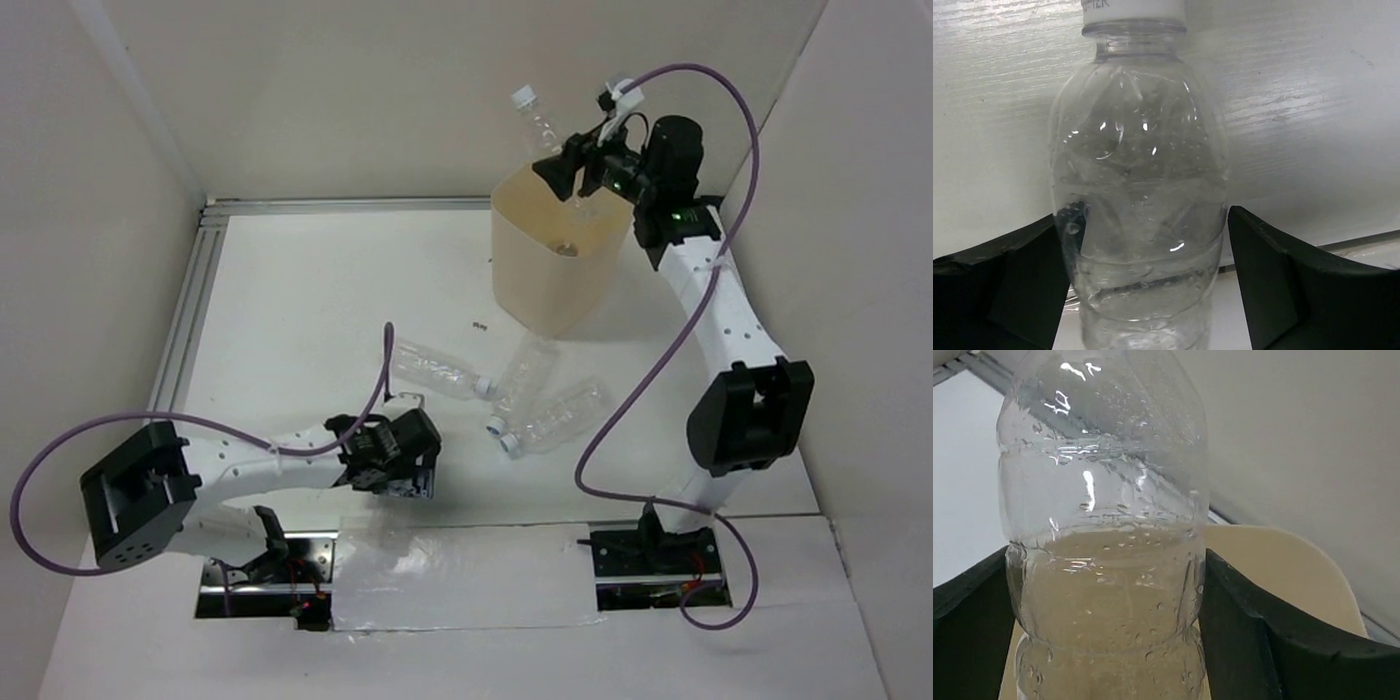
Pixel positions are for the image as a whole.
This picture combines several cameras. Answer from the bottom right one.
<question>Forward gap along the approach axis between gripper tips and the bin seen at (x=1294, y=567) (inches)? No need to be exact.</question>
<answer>The bin seen at (x=1294, y=567): 3 in.</answer>
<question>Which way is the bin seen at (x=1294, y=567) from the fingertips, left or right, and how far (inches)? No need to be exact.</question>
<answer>Approximately 5 in to the right.</answer>
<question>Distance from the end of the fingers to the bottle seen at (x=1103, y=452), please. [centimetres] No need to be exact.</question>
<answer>5 cm from the fingertips.</answer>
